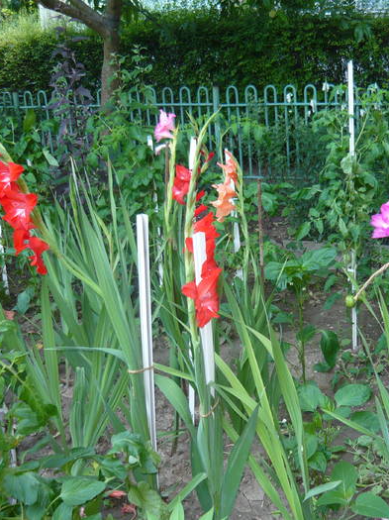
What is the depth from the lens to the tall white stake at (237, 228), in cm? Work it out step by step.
Edges: (234, 179), (240, 279)
True size across the line of sight ≈ 37.7 cm
Size in the image = √((240 - 234)² + (279 - 179)²) = 100 px
Focal length ≈ 670 px
Depth = focal length × true size / size in the image = 670 × 37.7 / 100 = 252.6 cm
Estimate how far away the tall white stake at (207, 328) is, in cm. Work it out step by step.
Edges: (198, 232), (211, 394)
True size across the line of sight ≈ 34.5 cm
Size in the image = √((211 - 198)² + (394 - 232)²) = 163 px
Depth = focal length × true size / size in the image = 670 × 34.5 / 163 = 141.8 cm
